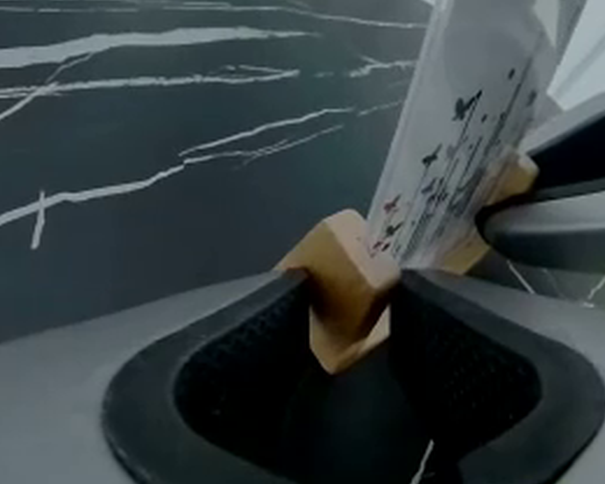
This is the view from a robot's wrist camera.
Compute the depth of the surface at (159, 133) in camera coordinates.
about 15.4 centimeters
Would you say the surface at (554, 282) sits under 44 centimeters away from the camera? Answer yes or no.
yes
What's the depth to the surface at (366, 275)?
about 11.1 centimeters
which is nearer, the surface at (222, 40) or the surface at (445, 315)
the surface at (445, 315)
